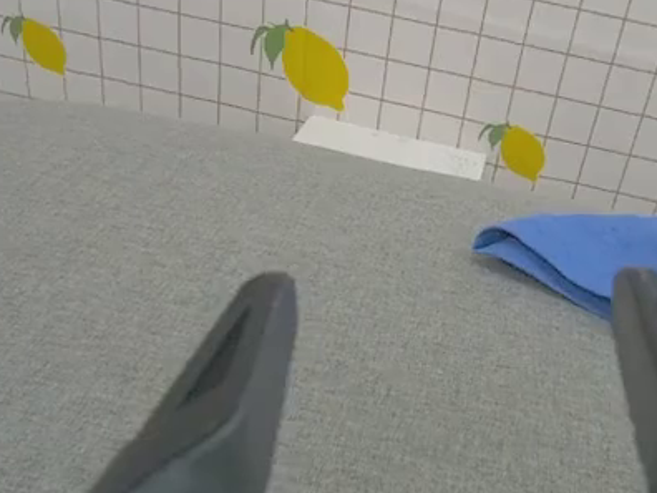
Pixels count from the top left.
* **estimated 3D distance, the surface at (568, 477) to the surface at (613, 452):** 2.1 cm
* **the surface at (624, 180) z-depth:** 92.4 cm
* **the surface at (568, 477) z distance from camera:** 25.0 cm
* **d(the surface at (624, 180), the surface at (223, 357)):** 91.0 cm
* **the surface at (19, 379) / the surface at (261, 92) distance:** 75.4 cm
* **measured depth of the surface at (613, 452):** 25.9 cm
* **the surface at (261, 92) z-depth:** 99.3 cm
